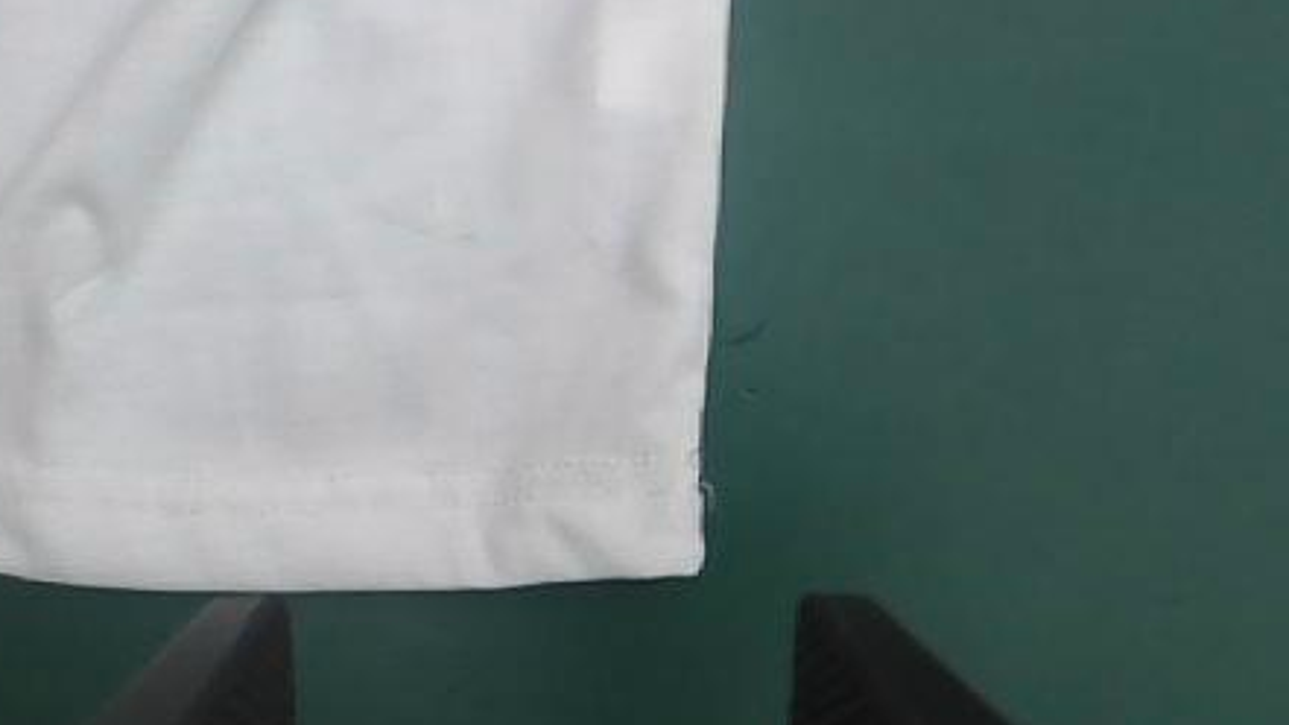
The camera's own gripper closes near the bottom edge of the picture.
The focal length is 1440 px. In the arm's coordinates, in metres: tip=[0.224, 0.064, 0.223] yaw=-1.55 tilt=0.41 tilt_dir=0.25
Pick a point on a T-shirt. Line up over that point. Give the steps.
T-shirt: pixel (170, 68)
Where the gripper would land: (592, 528)
Gap right in the image ≈ -0.079 m
Gap up in the image ≈ 0.083 m
Image right, in the arm's axes = (cos(yaw), sin(yaw)) = (cos(-1.55), sin(-1.55)) = (0.021, -1.000)
Image up, in the arm's axes = (-sin(yaw), cos(yaw)) = (1.000, 0.021)
Move = gap right × image right + gap up × image up = -0.079 × (0.021, -1.000) + 0.083 × (1.000, 0.021) = (0.081, 0.081) m
Target = tip + move = (0.224, 0.064) + (0.081, 0.081) = (0.305, 0.145) m
Distance to move = √(0.081² + 0.081²) = 0.115 m
Already lined up (within 0.02 m)? 0.115 ≥ 0.02, so no
